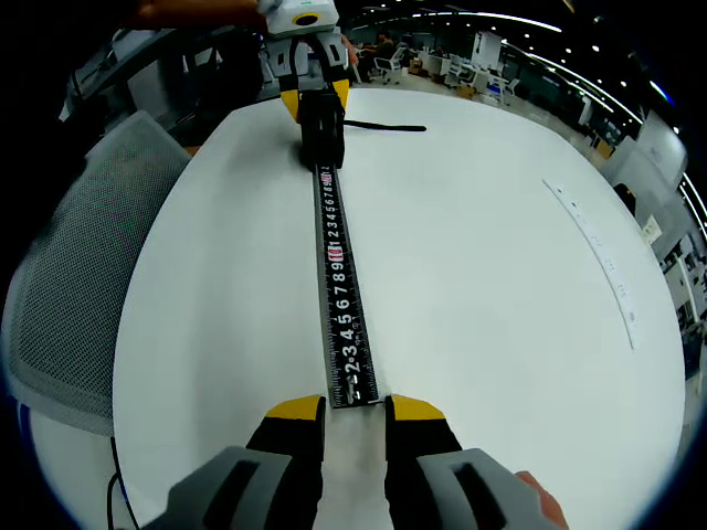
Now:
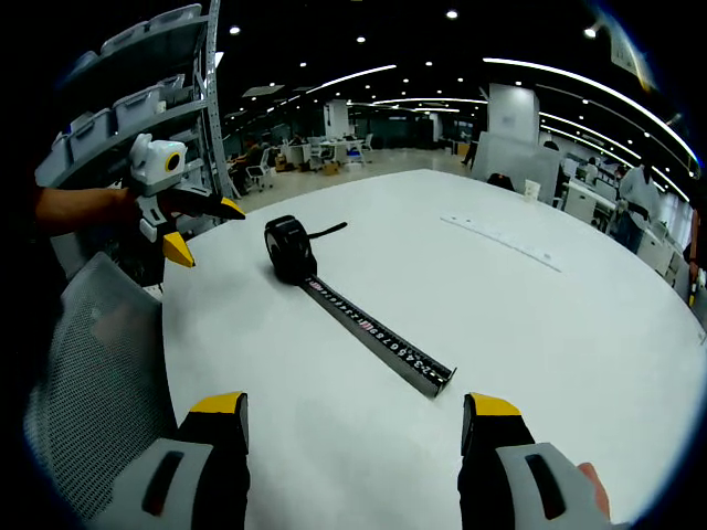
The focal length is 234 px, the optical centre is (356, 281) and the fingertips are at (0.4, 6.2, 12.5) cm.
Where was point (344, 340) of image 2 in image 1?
[306, 261]
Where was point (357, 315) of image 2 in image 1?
[338, 234]
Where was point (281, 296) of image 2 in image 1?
[288, 178]
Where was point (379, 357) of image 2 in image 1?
[321, 305]
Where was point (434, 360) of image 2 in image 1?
[371, 360]
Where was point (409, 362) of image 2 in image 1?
[340, 340]
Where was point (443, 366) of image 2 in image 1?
[374, 377]
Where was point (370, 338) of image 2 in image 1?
[324, 275]
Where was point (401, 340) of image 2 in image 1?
[357, 300]
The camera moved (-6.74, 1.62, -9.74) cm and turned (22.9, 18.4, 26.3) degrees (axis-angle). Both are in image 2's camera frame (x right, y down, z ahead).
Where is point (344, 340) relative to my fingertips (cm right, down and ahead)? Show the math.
Match in image 1: (306, 261)
Lens distortion: small
Without the rotation = (306, 261) rotated by (-22.9, -18.4, -26.3) degrees = (233, 409)
Shift in x = 233 - 344 = -111 px
Pixels from centre = 233 - 356 = -123 px
Depth = (focal length * move right - pixels from centre * move ahead) / shift = (234 * (-6.74) - (-123) * (-9.74)) / (-111) = (-1577.16 - 1198.02) / (-111) = -2775.18 / (-111) = 25.0 cm
Right of the camera ≈ -1.3 cm
Down from the camera ≈ 6.5 cm
From the fingertips = (right, down, depth) - fingertips = (-1.3, 6.5, 25.0) - (0.4, 6.2, 12.5) = (-1.7, 0.3, 12.5) cm
Is that point where the fingertips would close? no
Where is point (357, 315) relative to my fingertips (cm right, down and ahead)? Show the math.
Match in image 1: (338, 234)
Lens distortion: small
Without the rotation = (338, 234) rotated by (-22.9, -18.4, -26.3) degrees = (260, 359)
Shift in x = 260 - 357 = -97 px
Pixels from centre = 260 - 356 = -96 px
Depth = (focal length * move right - pixels from centre * move ahead) / shift = (234 * (-6.74) - (-96) * (-9.74)) / (-97) = (-1577.16 - 935.04) / (-97) = -2512.2 / (-97) = 25.9 cm
Right of the camera = (x - centre x) * depth / focal length = (357 - 356) * 25.9 / 234 = 0.1 cm
Down from the camera = (y - centre y) * depth / focal length = (315 - 281) * 25.9 / 234 = 3.8 cm
From the fingertips = (right, down, depth) - fingertips = (0.1, 3.8, 25.9) - (0.4, 6.2, 12.5) = (-0.3, -2.4, 13.4) cm
Is that point where the fingertips would close? no
